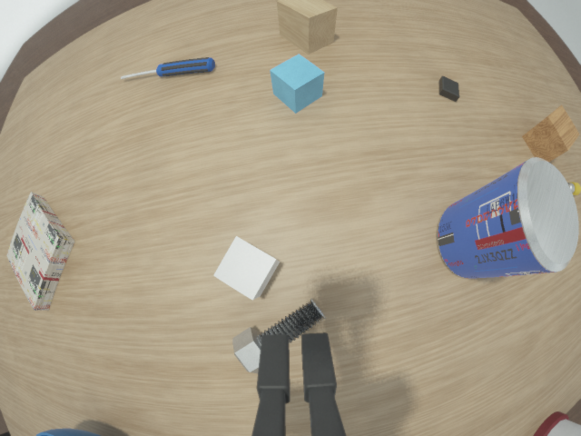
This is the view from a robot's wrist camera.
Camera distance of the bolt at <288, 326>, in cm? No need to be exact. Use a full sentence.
The bolt at <288, 326> lies at roughly 17 cm from the camera.
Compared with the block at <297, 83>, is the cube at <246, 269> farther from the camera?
No.
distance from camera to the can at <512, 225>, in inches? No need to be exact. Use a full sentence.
The camera is separated from the can at <512, 225> by 4 in.
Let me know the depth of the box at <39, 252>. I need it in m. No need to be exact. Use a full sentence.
From the viewpoint of this photo, the box at <39, 252> is 0.19 m away.
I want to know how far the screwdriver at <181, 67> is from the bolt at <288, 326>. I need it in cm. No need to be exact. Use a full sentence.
The distance of the screwdriver at <181, 67> from the bolt at <288, 326> is about 29 cm.
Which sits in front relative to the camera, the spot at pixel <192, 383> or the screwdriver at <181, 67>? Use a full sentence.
Of the two, the spot at pixel <192, 383> and the screwdriver at <181, 67>, the one nearest the camera is the spot at pixel <192, 383>.
